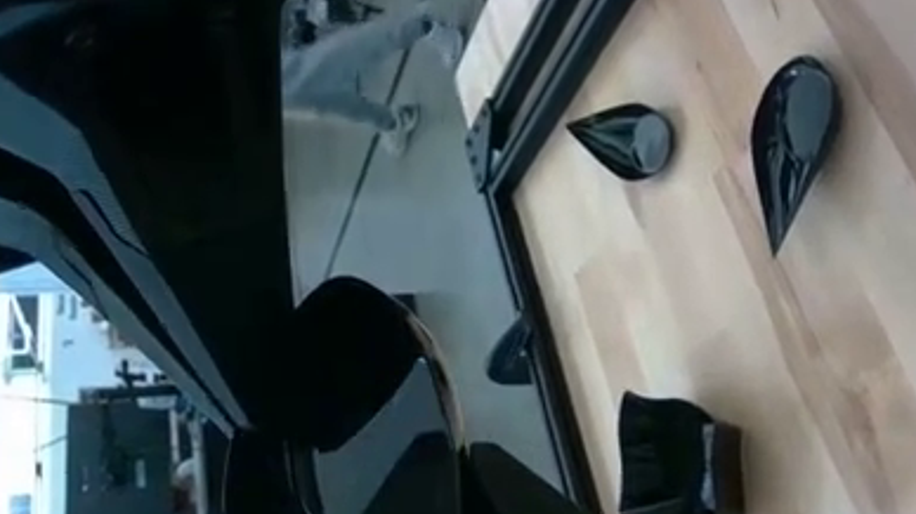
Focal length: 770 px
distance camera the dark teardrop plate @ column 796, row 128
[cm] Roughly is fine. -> That's 37 cm.
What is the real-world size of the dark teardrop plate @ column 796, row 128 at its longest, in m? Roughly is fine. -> 0.07 m or so.
